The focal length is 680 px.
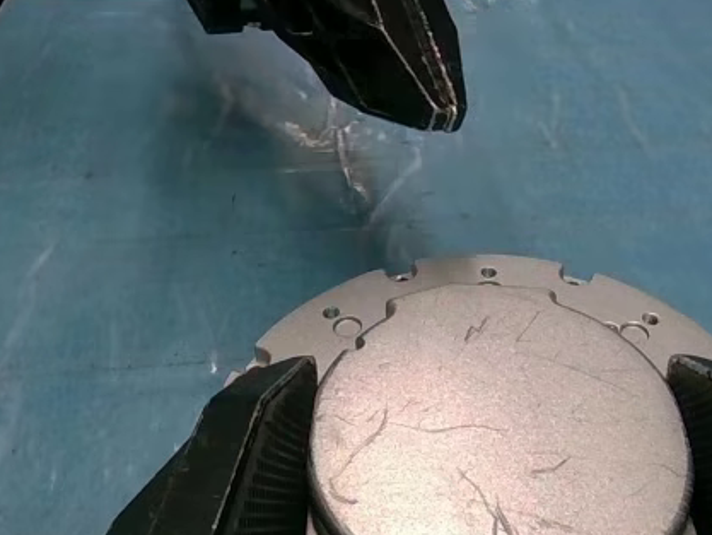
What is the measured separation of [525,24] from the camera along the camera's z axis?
11.72 inches

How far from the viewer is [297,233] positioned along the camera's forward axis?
0.202m

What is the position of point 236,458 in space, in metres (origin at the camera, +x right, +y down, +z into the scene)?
(-0.013, 0.020, 0.072)

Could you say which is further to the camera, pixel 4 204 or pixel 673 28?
pixel 673 28

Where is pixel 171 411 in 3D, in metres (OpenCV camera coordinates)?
(-0.042, 0.033, 0.158)

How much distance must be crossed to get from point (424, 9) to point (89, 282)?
0.116m

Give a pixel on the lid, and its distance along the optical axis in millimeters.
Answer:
[499, 435], 86 millimeters

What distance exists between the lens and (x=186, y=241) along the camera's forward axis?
0.651ft

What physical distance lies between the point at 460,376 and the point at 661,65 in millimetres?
238

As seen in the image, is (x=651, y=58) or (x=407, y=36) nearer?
(x=407, y=36)

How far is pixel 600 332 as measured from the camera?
9.9cm

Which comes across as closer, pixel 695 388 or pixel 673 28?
pixel 695 388

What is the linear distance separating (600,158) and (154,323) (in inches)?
6.09

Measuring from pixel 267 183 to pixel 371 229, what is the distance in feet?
0.126

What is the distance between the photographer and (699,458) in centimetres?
8.3

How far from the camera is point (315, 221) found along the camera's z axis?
205 millimetres

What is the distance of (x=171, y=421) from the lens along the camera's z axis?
6.15 inches

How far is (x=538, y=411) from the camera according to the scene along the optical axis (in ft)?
0.289
